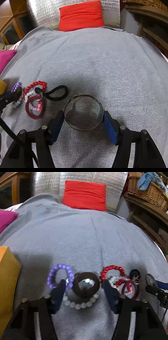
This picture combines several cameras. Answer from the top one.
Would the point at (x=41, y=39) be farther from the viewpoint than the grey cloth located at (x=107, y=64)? yes
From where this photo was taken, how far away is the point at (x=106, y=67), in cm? about 18.0 centimeters
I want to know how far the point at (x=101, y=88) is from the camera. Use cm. about 14.8 centimeters
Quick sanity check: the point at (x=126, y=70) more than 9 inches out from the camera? no
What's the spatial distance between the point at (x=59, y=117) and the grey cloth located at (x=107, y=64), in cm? about 15.7 centimeters
